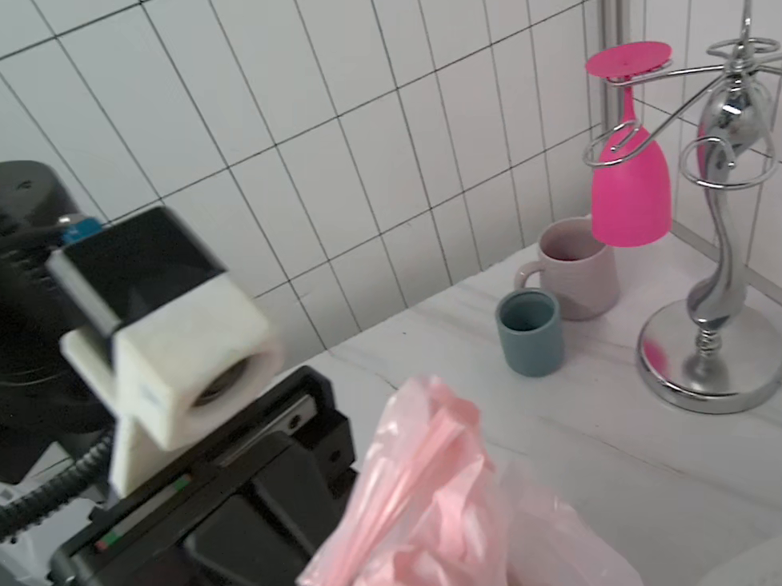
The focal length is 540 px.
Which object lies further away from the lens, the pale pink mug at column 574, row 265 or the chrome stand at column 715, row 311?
the pale pink mug
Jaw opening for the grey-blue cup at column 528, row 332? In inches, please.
2.8 inches
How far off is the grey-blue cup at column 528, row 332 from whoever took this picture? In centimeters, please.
59.6 centimeters
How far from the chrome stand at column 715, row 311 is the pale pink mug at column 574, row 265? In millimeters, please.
165 millimeters
